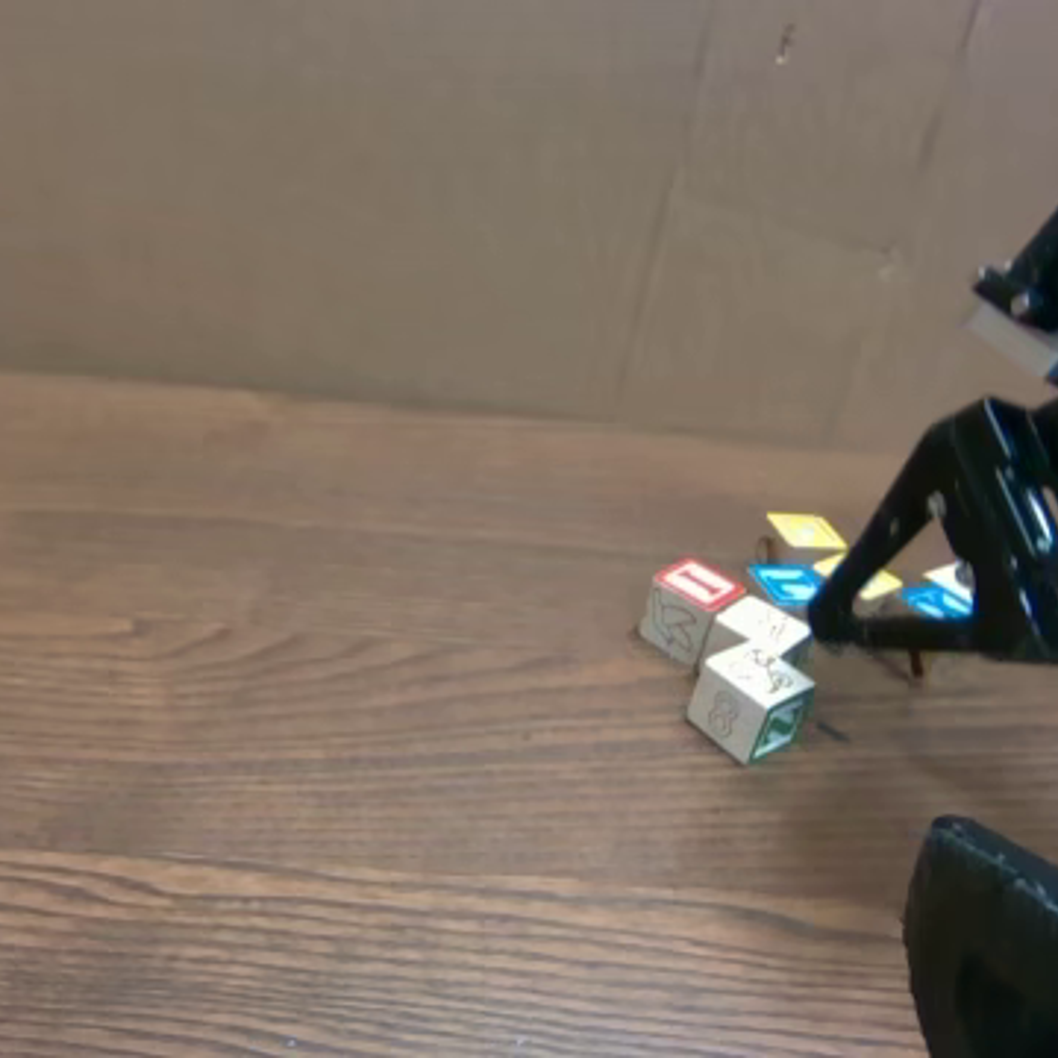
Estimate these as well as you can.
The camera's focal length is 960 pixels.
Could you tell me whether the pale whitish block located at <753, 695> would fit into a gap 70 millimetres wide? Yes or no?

Yes.

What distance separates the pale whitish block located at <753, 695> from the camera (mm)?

348 millimetres.

